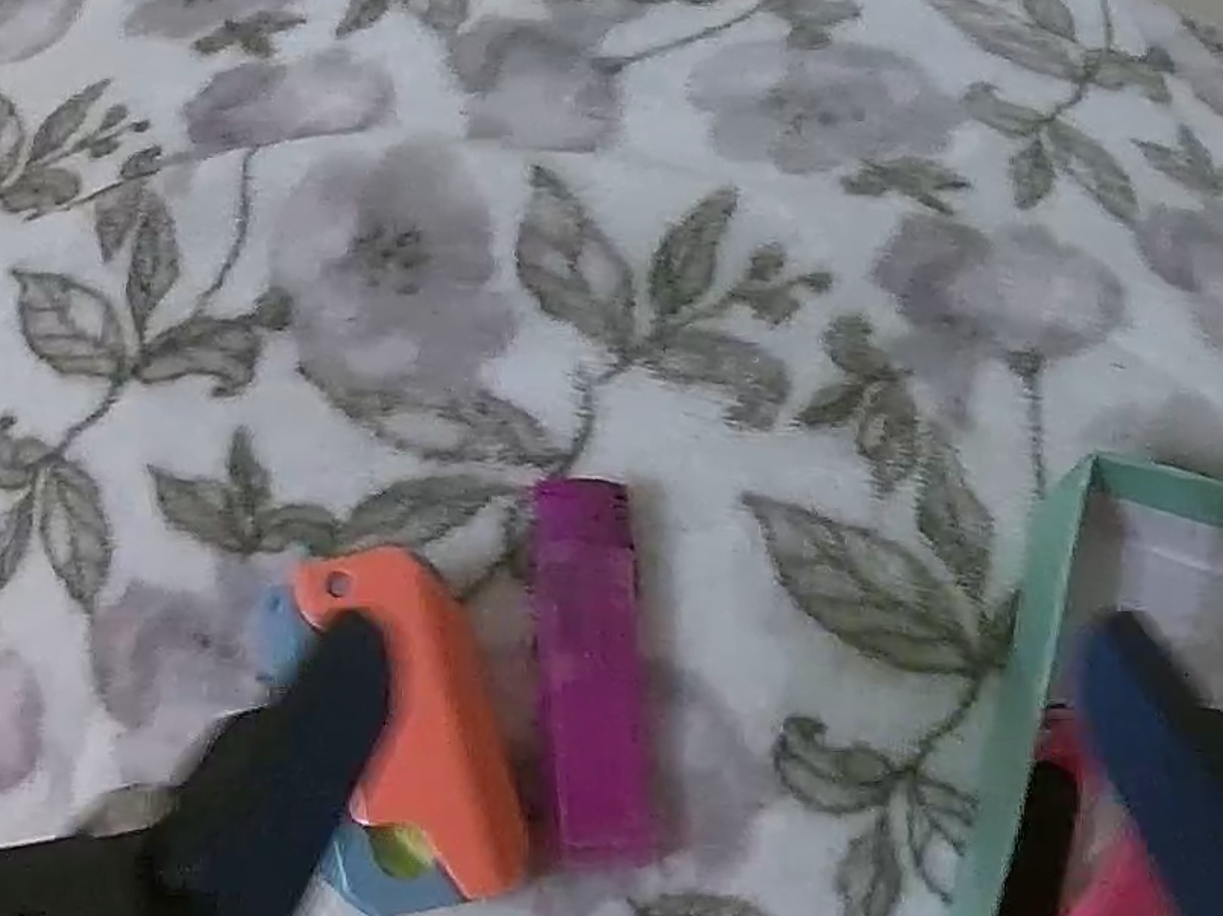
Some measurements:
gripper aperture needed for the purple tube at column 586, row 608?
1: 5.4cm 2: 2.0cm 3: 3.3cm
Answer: 2
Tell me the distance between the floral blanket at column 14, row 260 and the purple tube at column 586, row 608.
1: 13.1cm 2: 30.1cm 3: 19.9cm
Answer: 3
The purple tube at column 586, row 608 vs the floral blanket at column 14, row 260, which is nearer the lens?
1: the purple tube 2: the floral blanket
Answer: 1
